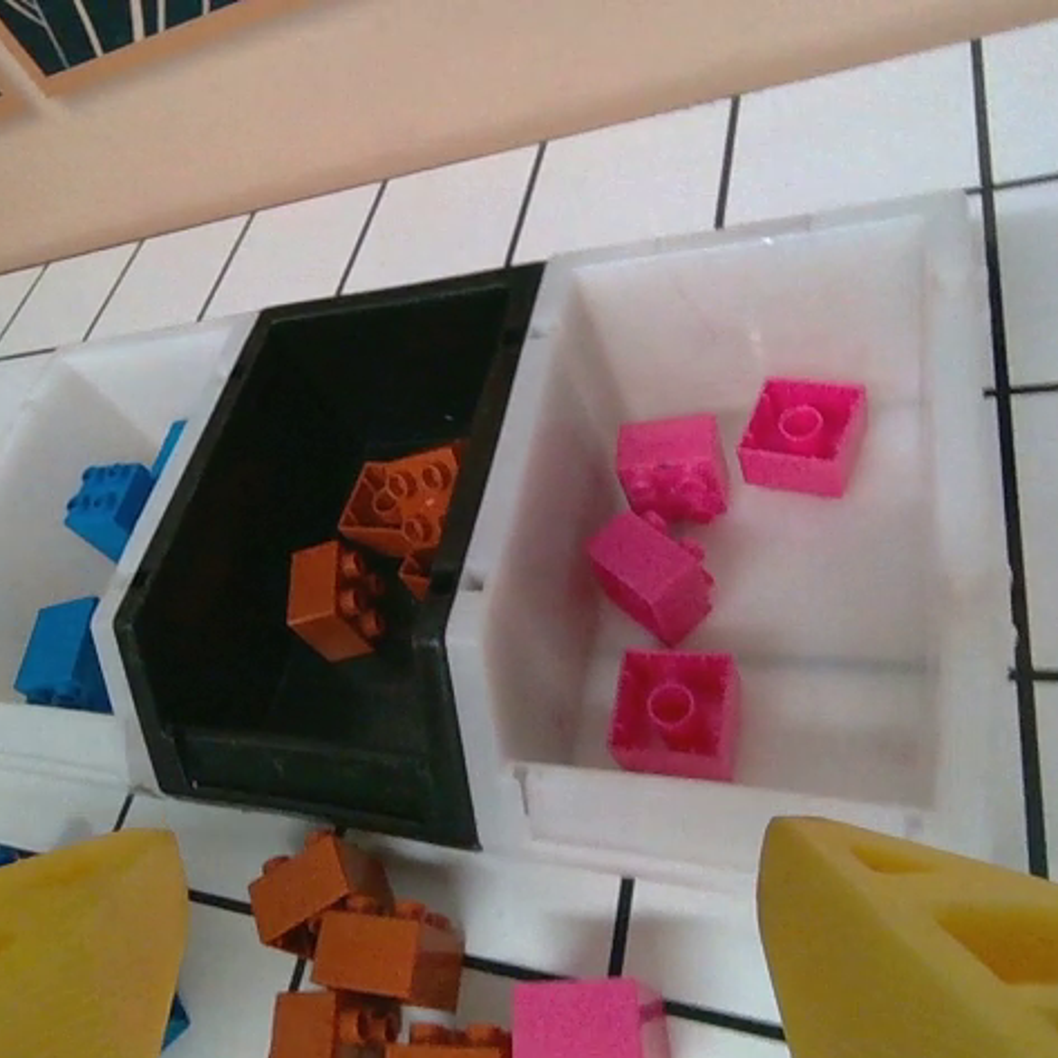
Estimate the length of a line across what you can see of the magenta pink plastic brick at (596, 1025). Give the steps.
True span ≈ 3.8 cm
Edge pixels: (513, 1025), (665, 1025)
Span in the image = 665 - 513 = 152 px
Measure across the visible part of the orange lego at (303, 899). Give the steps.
True span ≈ 3.9 cm
Edge pixels: (257, 929), (370, 856)
Span in the image = sqrt((370 - 257)^2 + (929 - 856)^2) = 135 px
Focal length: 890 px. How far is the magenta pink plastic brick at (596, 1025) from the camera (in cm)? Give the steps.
Distance = focal length * true span / span in the image = 890 * 3.8 / 152 = 22.2 cm
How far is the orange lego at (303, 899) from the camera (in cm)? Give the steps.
Distance = focal length * true span / span in the image = 890 * 3.9 / 135 = 25.7 cm
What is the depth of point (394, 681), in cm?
31.8
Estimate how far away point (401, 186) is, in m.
0.505
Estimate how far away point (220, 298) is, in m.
0.524
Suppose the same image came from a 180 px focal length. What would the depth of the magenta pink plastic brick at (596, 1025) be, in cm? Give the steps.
Distance = focal length * true span / span in the image = 180 * 3.8 / 152 = 4.5 cm
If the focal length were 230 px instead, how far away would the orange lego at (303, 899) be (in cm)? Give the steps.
Distance = focal length * true span / span in the image = 230 * 3.9 / 135 = 6.6 cm
